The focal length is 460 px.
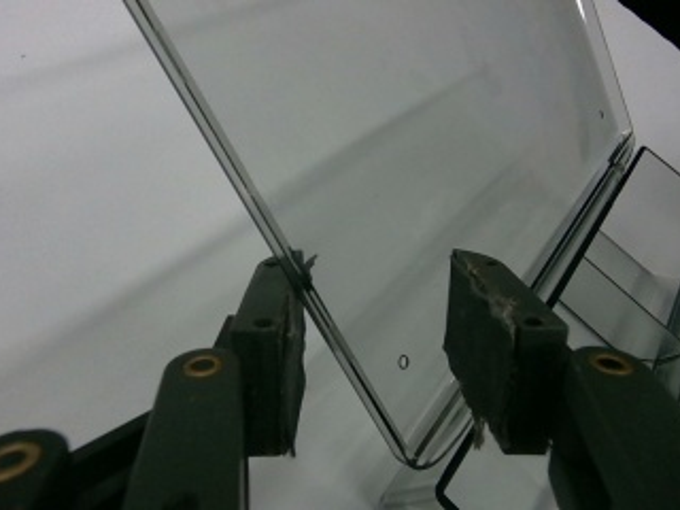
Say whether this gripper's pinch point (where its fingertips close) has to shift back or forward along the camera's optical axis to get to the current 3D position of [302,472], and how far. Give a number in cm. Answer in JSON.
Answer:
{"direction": "forward", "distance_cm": 2.0}

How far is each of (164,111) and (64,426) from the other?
0.397ft

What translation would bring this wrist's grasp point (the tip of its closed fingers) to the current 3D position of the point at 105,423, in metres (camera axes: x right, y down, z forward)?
(-0.073, 0.038, 0.010)

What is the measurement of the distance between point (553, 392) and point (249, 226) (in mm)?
124

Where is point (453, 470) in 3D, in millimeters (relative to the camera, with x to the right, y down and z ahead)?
(24, 45, 95)

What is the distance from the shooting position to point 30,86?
0.170 m

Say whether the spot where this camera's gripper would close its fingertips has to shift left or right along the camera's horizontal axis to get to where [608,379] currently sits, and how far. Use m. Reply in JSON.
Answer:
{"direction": "right", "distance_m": 0.028}

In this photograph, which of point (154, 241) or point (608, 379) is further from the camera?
point (154, 241)

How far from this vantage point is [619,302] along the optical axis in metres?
0.211

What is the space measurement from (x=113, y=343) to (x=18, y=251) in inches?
1.63

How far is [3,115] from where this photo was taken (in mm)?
161

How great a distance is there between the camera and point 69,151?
6.37 inches

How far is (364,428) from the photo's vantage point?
0.145 meters

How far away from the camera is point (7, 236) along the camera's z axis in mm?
140

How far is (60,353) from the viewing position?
0.421 feet

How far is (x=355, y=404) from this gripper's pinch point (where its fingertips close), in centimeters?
5.4

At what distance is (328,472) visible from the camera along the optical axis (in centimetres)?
13.5

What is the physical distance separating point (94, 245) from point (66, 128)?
0.166 feet

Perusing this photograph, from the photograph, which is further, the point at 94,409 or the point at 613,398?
the point at 94,409

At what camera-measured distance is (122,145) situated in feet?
0.559

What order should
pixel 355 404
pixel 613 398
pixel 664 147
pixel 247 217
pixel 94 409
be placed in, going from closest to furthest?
pixel 613 398 < pixel 94 409 < pixel 355 404 < pixel 247 217 < pixel 664 147

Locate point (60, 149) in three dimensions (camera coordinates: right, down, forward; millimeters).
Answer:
(-98, -37, 161)

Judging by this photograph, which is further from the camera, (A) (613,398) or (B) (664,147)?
(B) (664,147)

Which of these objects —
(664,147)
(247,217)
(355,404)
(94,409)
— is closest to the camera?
(94,409)

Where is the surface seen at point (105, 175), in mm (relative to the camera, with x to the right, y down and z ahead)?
(-82, -28, 161)

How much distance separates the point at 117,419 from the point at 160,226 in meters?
0.064

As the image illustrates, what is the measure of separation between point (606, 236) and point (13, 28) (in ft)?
0.926
